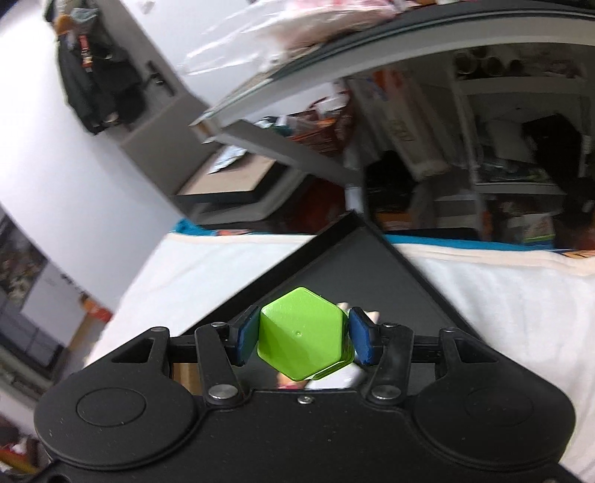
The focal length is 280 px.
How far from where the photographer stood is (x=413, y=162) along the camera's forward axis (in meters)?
0.573

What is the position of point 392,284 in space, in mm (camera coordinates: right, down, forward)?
(93, 42, 285)

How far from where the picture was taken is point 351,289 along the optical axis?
1.013 feet

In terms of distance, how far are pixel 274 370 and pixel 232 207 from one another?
496 millimetres

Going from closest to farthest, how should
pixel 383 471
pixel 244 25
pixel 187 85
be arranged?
1. pixel 383 471
2. pixel 244 25
3. pixel 187 85

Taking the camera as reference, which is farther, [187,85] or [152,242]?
[152,242]

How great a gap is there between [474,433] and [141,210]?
70.92 inches

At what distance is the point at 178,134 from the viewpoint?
2.809 feet

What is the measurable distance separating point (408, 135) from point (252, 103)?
0.360m

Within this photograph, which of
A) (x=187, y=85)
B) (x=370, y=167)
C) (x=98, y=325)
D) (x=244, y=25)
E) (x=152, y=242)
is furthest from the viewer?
(x=98, y=325)

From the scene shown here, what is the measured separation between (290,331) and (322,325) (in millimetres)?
15

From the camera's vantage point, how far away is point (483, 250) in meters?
0.241

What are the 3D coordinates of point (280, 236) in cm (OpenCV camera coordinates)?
(-4.0, -1.3, 44.3)

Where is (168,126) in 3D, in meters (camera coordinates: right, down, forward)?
(-0.490, -0.424, 0.837)

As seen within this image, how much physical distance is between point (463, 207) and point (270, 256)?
0.693m

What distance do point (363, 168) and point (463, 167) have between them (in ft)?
0.925

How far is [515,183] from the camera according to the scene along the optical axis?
1.534 ft

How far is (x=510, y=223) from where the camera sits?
53.1 cm

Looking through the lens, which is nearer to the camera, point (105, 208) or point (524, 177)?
point (524, 177)

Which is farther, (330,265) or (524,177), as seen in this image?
(524,177)

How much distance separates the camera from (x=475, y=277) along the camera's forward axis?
22.9cm

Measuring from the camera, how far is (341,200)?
81.5cm

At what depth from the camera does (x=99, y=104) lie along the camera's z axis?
0.927m
